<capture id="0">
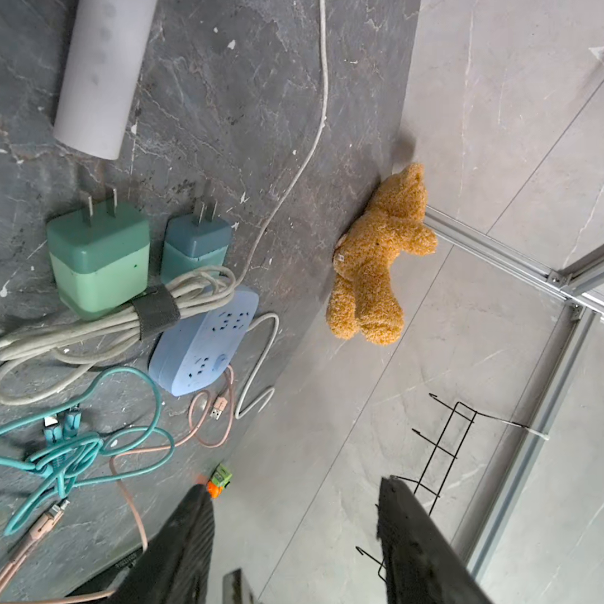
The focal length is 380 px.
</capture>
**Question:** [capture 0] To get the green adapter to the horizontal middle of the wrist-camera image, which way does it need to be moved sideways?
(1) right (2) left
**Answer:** (1)

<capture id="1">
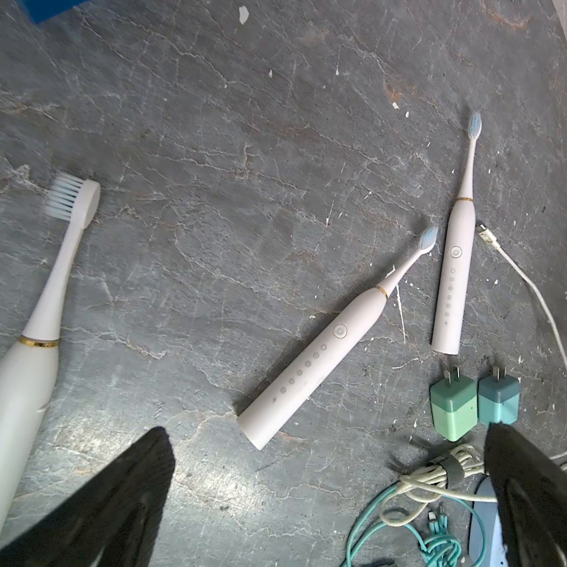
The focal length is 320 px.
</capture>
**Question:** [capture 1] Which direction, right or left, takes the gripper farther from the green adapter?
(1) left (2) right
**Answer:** (1)

